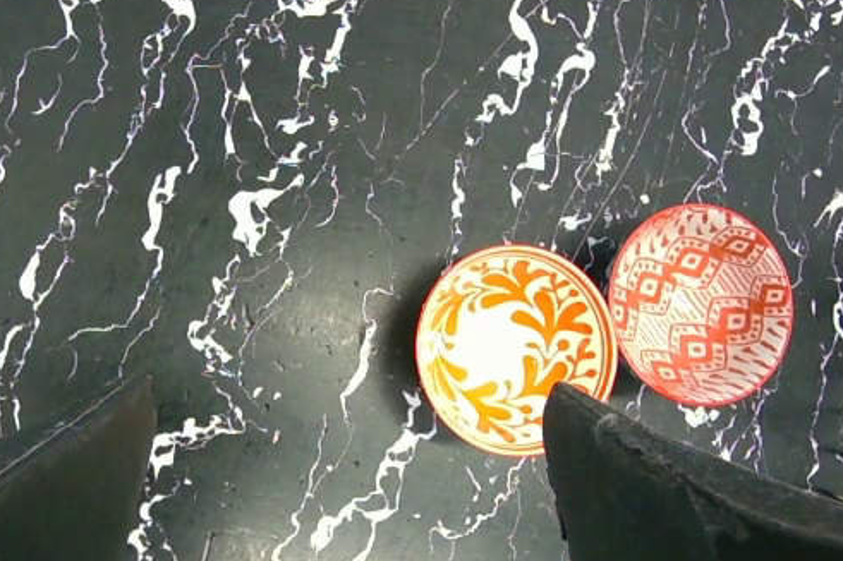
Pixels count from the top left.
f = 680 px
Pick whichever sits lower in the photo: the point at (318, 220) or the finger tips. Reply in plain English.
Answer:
The finger tips are lower in the photo.
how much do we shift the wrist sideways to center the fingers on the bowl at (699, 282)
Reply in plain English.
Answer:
The off-center distance of the bowl at (699, 282) from the gripper centerline is 8.7 inches to the right.
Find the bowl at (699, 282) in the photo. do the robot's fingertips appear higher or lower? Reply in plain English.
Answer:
In the photo, the robot's fingertips appear lower than the bowl at (699, 282).
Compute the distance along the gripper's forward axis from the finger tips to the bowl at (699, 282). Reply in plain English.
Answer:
The approach depth from the fingertips to the bowl at (699, 282) is about 8.2 inches.
